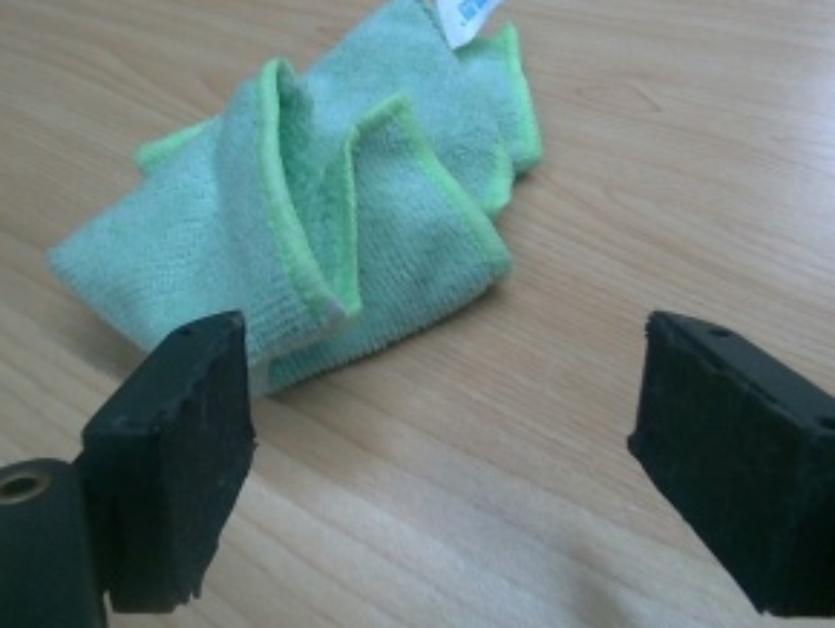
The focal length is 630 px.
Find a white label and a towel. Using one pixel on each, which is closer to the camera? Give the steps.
White label: at (479, 4), depth ≈ 24.6 cm
Towel: at (410, 119), depth ≈ 17.2 cm
Depths: 17.2 < 24.6
Closer: towel
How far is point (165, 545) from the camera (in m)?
0.069
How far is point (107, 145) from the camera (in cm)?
24.5
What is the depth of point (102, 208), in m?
0.220
